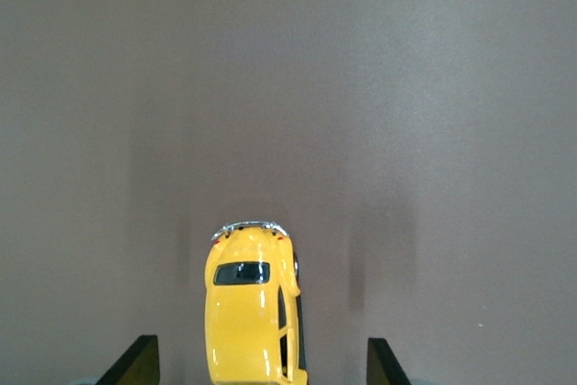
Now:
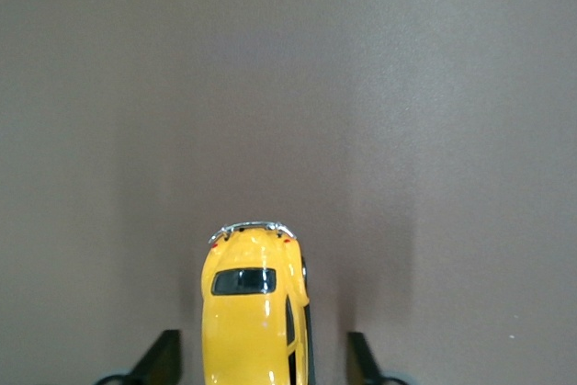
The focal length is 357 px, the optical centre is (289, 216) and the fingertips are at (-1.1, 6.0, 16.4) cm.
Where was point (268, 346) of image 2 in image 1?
[263, 330]
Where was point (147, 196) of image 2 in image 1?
[157, 190]
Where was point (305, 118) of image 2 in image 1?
[305, 116]
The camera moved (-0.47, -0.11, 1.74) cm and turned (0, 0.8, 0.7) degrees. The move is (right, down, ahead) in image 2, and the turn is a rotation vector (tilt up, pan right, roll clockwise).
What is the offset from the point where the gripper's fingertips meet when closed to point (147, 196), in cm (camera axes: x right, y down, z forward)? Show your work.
Same point in image 1: (157, 190)
Lens distortion: small
Without the rotation = (157, 190) rotated by (0, -0.8, -0.7) degrees = (151, 192)
Parallax in x = 151 - 147 = 4 px, too small to triangulate
Depth by eye ≈ 17.9 cm
Right of the camera = (x - centre x) × depth / focal length = (147 - 289) × 17.9 / 357 = -7.1 cm
Down from the camera = (y - centre y) × depth / focal length = (196 - 216) × 17.9 / 357 = -1.0 cm
From the fingertips = (right, down, depth) - fingertips = (-7.1, -1.0, 17.9) - (-1.1, 6.0, 16.4) = (-6.0, -7.0, 1.5) cm
Between the fingers? no
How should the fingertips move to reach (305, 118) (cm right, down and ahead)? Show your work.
Same point in image 1: (305, 116)
Lens distortion: small
Without the rotation = (305, 116) rotated by (0, -0.8, -0.7) degrees = (299, 116)
Parallax in x = 299 - 305 = -6 px, too small to triangulate
Depth by eye ≈ 16.8 cm
Right of the camera = (x - centre x) × depth / focal length = (305 - 289) × 16.8 / 357 = 0.8 cm
Down from the camera = (y - centre y) × depth / focal length = (118 - 216) × 16.8 / 357 = -4.6 cm
From the fingertips = (right, down, depth) - fingertips = (0.8, -4.6, 16.8) - (-1.1, 6.0, 16.4) = (1.9, -10.6, 0.4) cm
Between the fingers? no
